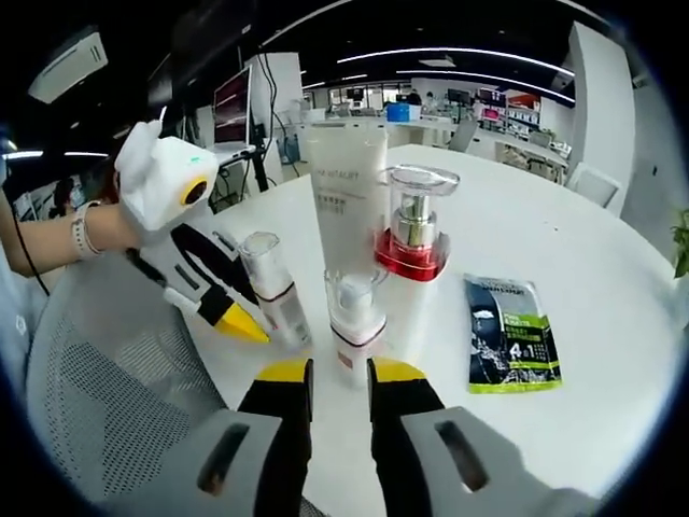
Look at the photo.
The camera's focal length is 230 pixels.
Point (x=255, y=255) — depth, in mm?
137 millimetres
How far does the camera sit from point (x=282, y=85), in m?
3.131 metres
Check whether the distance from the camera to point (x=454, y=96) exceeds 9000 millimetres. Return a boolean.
false
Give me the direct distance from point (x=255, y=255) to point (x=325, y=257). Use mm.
52 millimetres
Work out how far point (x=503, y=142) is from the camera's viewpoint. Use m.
1.568 metres
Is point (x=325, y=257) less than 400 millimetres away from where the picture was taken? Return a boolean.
true
